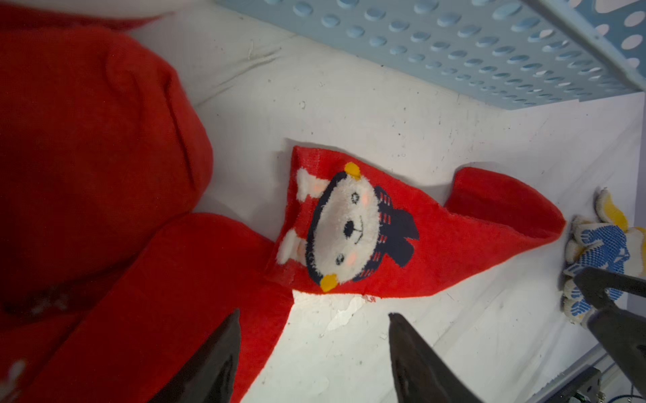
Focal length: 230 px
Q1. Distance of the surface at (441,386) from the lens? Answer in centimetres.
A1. 6.3 centimetres

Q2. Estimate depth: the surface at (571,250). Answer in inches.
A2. 11.4 inches

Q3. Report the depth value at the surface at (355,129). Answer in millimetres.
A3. 147 millimetres

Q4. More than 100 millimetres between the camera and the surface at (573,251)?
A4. Yep

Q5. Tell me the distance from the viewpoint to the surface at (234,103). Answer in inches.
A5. 4.6 inches

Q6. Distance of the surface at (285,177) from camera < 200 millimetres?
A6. Yep

